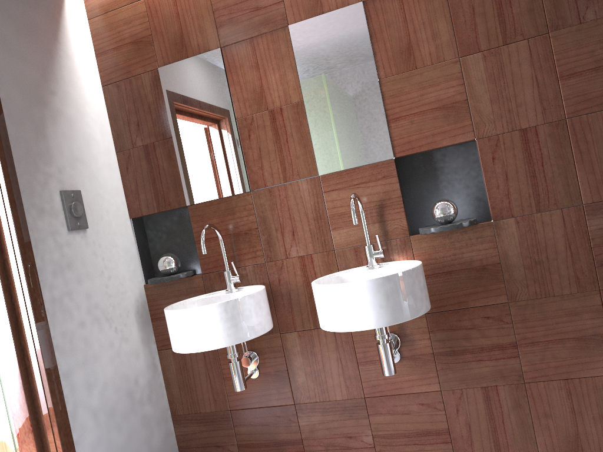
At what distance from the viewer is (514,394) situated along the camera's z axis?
202 centimetres

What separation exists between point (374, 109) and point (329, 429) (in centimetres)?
136

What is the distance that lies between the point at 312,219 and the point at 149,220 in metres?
0.87

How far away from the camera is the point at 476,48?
1.97 m

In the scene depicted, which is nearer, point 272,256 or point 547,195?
point 547,195

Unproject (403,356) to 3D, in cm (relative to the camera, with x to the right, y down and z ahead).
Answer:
(42, 53, 213)

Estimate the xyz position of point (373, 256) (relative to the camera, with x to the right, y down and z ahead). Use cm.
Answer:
(29, 12, 207)

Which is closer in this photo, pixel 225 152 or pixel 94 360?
pixel 94 360

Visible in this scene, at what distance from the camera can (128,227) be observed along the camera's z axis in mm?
2439

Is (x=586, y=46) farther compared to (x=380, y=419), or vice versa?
(x=380, y=419)

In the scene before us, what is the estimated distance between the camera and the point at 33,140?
1.99 metres

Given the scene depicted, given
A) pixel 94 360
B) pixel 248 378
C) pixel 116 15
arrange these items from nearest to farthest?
pixel 94 360 → pixel 248 378 → pixel 116 15

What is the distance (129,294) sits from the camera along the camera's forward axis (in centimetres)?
236

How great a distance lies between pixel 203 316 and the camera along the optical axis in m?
1.92

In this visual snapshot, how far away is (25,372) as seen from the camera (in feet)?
6.06

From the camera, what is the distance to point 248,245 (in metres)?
2.30

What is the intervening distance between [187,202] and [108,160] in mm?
419

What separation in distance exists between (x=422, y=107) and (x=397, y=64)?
20 cm

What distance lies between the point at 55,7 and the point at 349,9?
4.15 feet

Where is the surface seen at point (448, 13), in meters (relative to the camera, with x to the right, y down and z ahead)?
(0.56, -0.81, 1.99)

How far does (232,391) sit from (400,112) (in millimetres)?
1422

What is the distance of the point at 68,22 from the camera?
2316 mm

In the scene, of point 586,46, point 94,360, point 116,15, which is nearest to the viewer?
point 586,46
